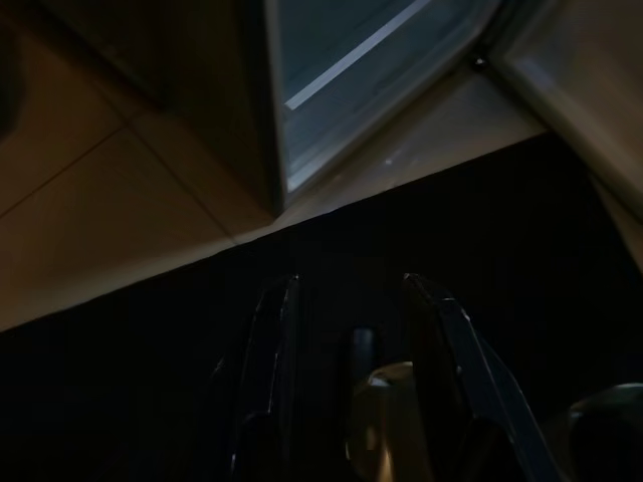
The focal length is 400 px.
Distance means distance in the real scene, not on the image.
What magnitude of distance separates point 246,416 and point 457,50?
81.3cm

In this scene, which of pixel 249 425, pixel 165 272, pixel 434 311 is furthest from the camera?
pixel 165 272

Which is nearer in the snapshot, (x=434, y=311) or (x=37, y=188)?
(x=434, y=311)

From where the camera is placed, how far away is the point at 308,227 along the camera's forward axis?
27.69 inches

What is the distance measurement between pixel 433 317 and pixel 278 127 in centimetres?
37.3

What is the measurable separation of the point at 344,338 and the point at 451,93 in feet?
1.755

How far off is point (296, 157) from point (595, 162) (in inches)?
22.08

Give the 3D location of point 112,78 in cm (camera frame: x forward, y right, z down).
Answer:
(80.8, -42.3, -33.0)

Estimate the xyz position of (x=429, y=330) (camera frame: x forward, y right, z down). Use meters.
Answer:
(0.085, 0.023, 0.019)

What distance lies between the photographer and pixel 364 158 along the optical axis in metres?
0.747

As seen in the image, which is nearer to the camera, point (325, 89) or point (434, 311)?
point (434, 311)

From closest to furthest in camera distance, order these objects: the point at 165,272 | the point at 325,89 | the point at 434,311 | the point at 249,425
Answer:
the point at 249,425, the point at 434,311, the point at 325,89, the point at 165,272

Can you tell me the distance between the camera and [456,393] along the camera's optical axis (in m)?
0.070

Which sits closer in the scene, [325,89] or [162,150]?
[325,89]

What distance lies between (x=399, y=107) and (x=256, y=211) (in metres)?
0.324

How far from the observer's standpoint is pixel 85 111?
794 mm

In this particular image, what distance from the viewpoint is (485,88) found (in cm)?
82.2

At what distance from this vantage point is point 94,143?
776 millimetres

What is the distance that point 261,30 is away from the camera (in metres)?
0.289

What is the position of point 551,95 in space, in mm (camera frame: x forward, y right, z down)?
(720, 416, -264)

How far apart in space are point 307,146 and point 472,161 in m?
0.361

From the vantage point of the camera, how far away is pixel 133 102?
2.602ft

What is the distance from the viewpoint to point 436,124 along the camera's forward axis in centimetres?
78.9
